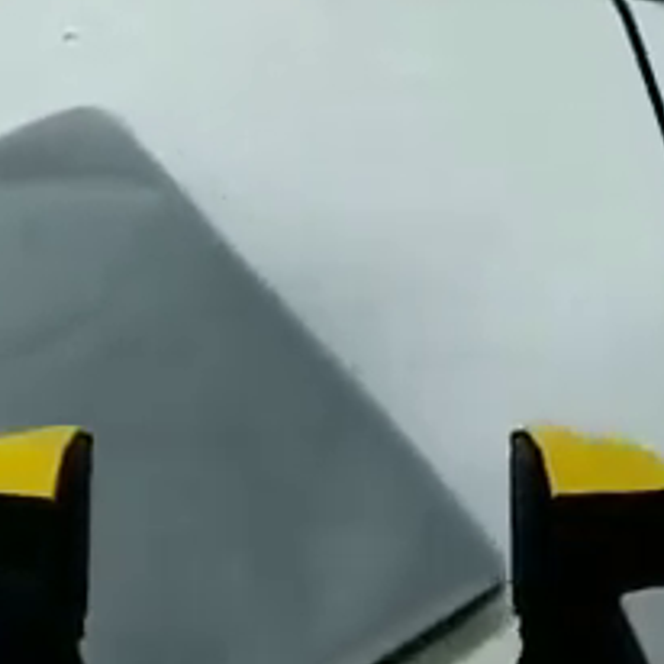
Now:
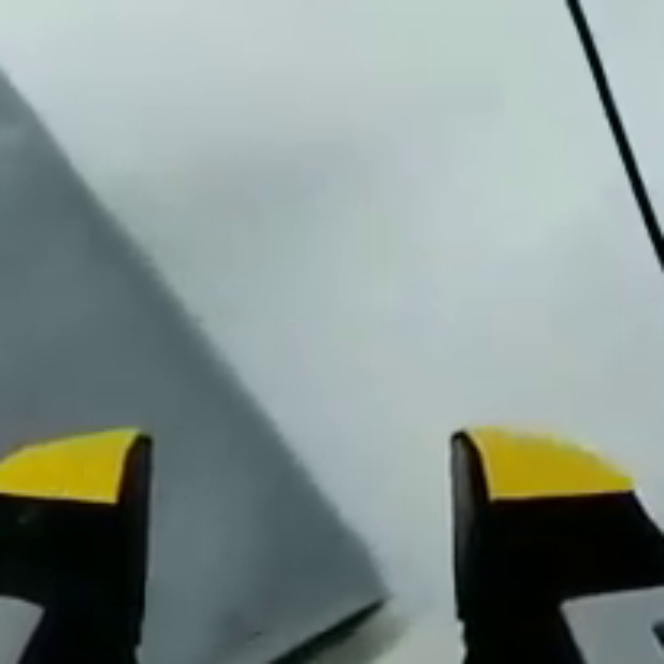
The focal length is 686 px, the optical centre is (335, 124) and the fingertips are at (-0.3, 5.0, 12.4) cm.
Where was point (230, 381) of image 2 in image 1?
[364, 410]
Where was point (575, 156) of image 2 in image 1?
[645, 197]
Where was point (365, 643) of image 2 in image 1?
[479, 628]
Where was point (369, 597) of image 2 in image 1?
[481, 587]
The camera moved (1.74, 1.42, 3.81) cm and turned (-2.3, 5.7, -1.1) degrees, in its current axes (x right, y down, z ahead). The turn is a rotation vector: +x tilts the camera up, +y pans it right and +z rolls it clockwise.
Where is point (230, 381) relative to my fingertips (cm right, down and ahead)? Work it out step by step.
In image 1: (364, 410)
Lens distortion: too large to triangulate
Depth ≈ 20.3 cm
Right of the camera ≈ -3.3 cm
Down from the camera ≈ 8.1 cm
From the fingertips = (right, down, depth) − fingertips = (-3.3, 8.1, 20.3) − (-0.3, 5.0, 12.4) = (-3.0, 3.1, 7.9) cm
Would closing now pinch that exact spot? no
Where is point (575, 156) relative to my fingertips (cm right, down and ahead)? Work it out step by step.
In image 1: (645, 197)
Lens distortion: too large to triangulate
Depth ≈ 33.3 cm
Right of the camera ≈ 12.2 cm
Down from the camera ≈ 1.6 cm
From the fingertips = (right, down, depth) − fingertips = (12.2, 1.6, 33.3) − (-0.3, 5.0, 12.4) = (12.5, -3.4, 20.9) cm
Would closing now pinch that exact spot? no
